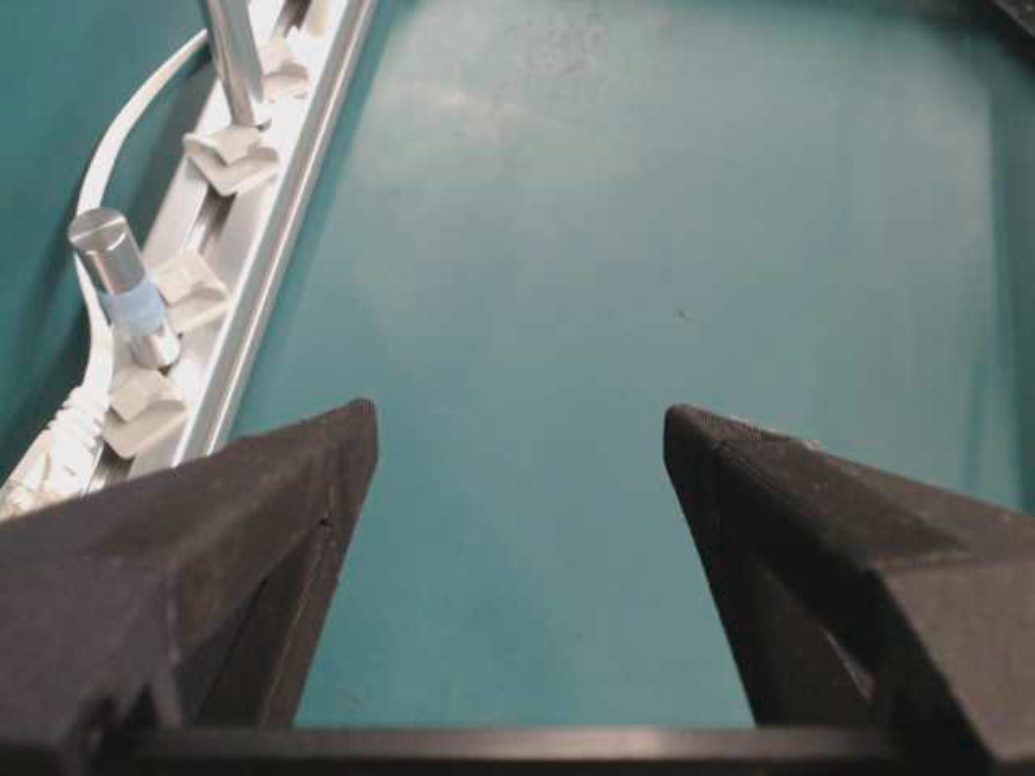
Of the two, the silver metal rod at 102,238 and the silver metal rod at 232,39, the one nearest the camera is the silver metal rod at 102,238.
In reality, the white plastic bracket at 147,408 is two centimetres wide.
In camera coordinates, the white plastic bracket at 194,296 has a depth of twenty-six centimetres.
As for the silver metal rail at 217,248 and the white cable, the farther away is the silver metal rail.
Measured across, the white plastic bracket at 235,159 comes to two centimetres.
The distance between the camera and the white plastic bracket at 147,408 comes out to twenty-five centimetres.
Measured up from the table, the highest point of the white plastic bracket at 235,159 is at four centimetres.
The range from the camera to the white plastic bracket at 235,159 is twenty-eight centimetres.
